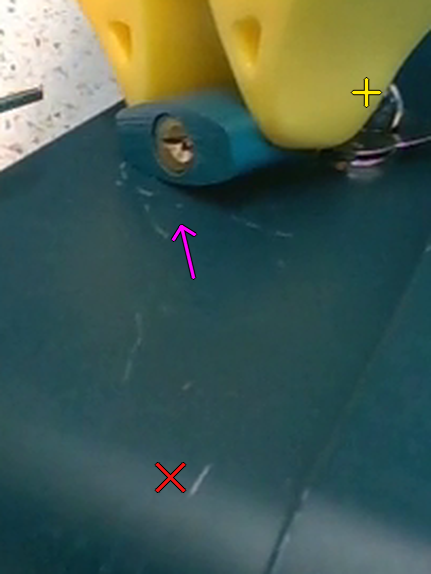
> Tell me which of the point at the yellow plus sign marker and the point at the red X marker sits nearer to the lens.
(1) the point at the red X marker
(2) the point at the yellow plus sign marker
1
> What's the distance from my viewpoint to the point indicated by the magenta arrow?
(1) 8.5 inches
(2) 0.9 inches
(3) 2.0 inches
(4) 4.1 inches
4
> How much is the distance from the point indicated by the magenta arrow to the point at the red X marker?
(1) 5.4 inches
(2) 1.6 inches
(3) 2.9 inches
2
